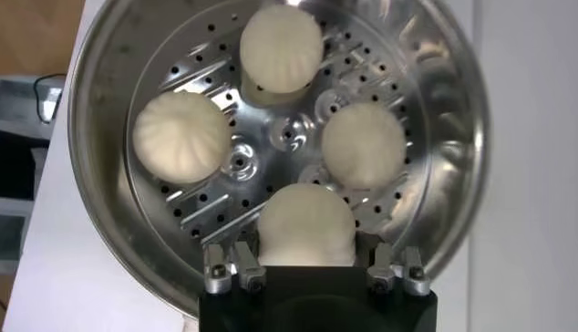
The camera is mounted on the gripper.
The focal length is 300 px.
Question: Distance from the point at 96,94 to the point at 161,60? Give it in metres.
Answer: Around 0.083 metres, point to point.

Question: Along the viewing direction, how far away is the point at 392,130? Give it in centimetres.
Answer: Maybe 25.2 centimetres.

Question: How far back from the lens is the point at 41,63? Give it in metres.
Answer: About 1.118 metres from the camera.

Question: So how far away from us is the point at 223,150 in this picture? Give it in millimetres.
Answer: Roughly 249 millimetres from the viewpoint.

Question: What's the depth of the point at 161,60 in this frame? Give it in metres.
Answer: Roughly 0.276 metres from the viewpoint.

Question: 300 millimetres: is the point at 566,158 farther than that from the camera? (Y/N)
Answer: Y

